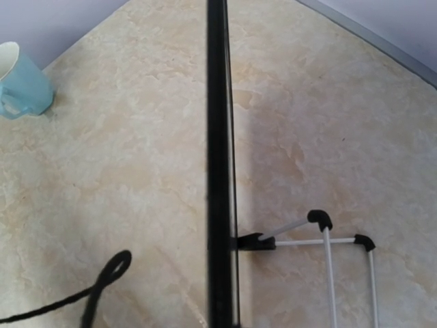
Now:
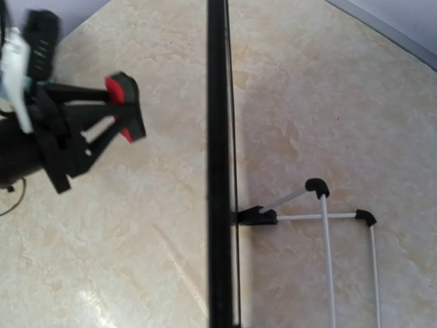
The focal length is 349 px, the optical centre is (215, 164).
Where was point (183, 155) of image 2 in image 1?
[186, 176]
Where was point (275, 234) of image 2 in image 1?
[281, 258]
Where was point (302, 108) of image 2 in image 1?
[307, 129]
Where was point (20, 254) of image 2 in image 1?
[19, 275]
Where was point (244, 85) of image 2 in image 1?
[247, 104]
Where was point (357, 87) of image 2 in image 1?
[362, 107]
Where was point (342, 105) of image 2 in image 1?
[347, 126]
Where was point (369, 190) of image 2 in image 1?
[375, 213]
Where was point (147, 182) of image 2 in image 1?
[149, 203]
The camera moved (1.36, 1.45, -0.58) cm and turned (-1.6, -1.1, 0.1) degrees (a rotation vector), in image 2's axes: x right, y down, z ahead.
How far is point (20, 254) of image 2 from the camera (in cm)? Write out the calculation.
Same point in image 1: (19, 275)
Lens distortion: too large to triangulate
Depth: about 45.3 cm
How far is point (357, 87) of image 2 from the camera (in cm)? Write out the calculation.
Same point in image 1: (362, 107)
Lens distortion: too large to triangulate
Depth: about 42.5 cm
